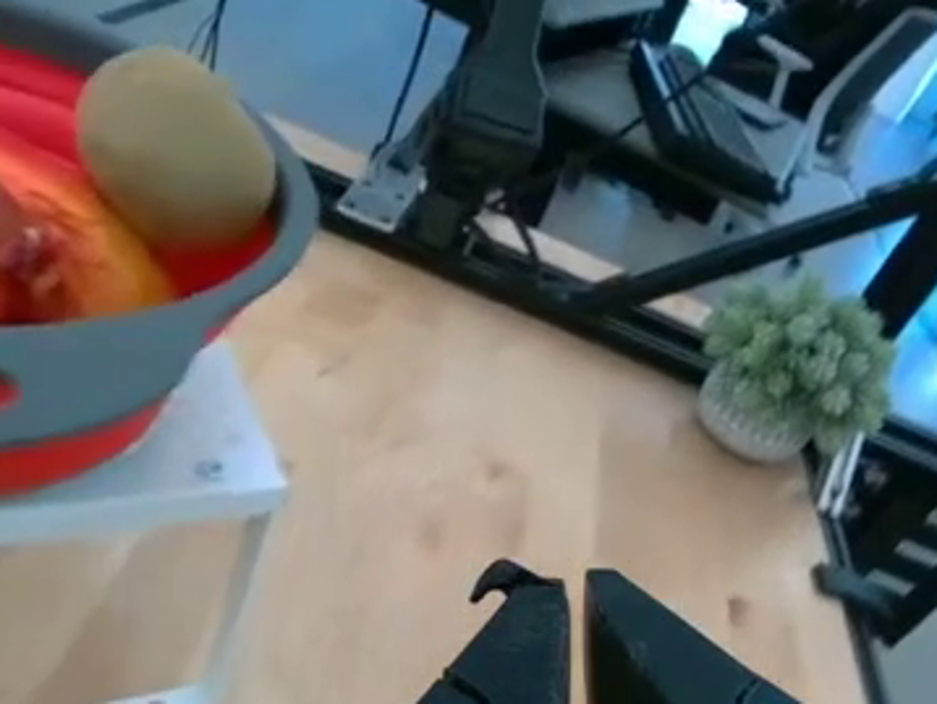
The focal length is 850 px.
1. Check whether the width of the plant at (x=802, y=352) is under 20 cm. Reply YES or NO.
YES.
2. What is the true length of the plant at (x=802, y=352), not its size in pixels?
13.8 cm.
3. Is the fruit at (x=174, y=145) more than 8.5 cm wide, edge to edge? Reply YES or NO.
NO.
4. Camera-wise, the fruit at (x=174, y=145) or the plant at (x=802, y=352), which is closer?
The fruit.
5. From end to end, how long is the fruit at (x=174, y=145)?
6.6 cm.
6. How far do you reckon the plant at (x=802, y=352) is from the fruit at (x=174, y=145)?
47.5 cm.
